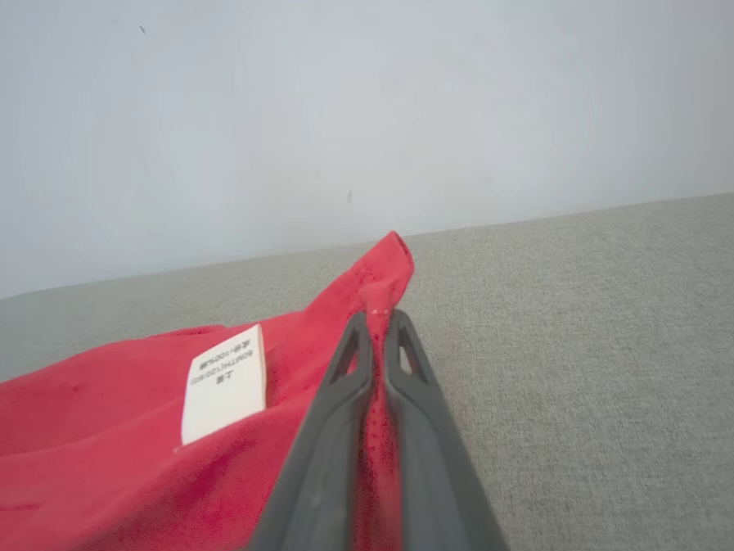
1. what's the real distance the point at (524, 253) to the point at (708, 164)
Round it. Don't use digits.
thirty-two centimetres
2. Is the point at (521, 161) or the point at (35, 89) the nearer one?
the point at (521, 161)
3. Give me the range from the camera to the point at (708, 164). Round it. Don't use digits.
forty-four centimetres
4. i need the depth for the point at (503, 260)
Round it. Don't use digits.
thirty-one centimetres
